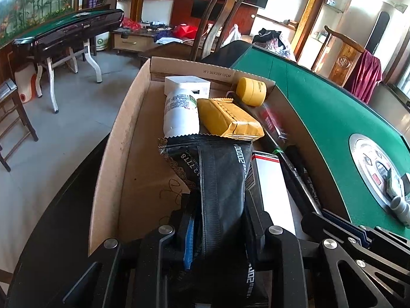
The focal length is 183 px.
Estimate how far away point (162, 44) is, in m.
1.48
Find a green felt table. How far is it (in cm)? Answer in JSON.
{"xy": [334, 125], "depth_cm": 33.2}
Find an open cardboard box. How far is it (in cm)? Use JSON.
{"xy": [124, 143], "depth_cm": 14.8}
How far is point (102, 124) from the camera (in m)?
1.16
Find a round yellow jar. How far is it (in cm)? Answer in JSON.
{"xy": [252, 91], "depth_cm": 23.8}
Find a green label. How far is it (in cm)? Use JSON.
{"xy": [194, 101], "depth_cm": 17.7}
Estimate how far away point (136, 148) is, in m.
0.16
